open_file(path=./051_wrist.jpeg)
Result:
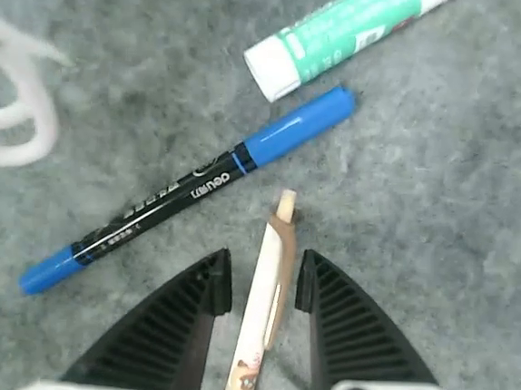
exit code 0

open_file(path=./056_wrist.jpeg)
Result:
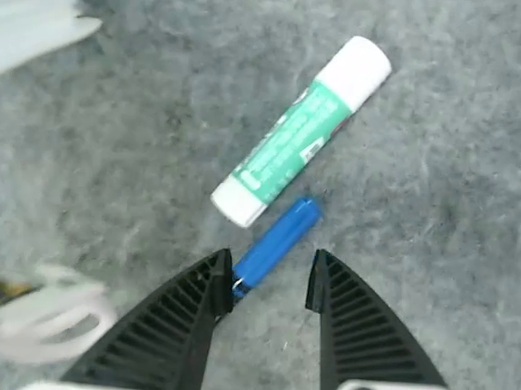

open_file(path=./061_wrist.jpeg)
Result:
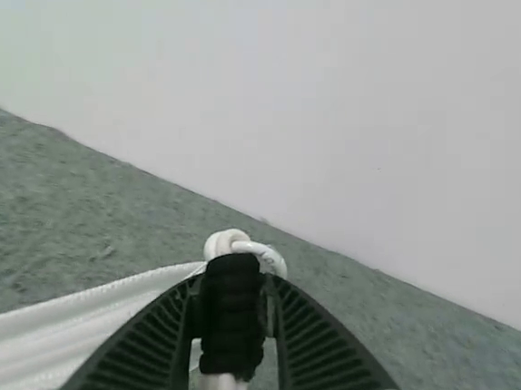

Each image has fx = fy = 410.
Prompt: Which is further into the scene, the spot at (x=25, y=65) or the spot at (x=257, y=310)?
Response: The spot at (x=25, y=65).

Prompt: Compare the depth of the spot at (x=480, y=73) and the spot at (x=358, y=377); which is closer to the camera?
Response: The spot at (x=358, y=377).

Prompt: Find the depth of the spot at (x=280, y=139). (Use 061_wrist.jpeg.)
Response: Roughly 47.3 cm.

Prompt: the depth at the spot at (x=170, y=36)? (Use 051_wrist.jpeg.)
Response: Roughly 15.3 cm.

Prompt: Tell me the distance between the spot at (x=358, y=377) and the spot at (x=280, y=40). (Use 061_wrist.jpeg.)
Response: Roughly 39.3 cm.

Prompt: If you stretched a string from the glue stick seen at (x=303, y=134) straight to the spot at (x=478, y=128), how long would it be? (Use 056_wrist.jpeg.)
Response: Roughly 6.8 cm.

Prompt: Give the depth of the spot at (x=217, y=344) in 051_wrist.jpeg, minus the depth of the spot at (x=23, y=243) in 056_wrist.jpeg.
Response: -2.9 cm.

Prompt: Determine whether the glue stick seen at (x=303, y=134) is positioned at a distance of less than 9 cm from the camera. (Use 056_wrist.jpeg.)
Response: No.

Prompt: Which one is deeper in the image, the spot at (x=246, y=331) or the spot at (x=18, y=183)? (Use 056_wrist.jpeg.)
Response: The spot at (x=18, y=183).

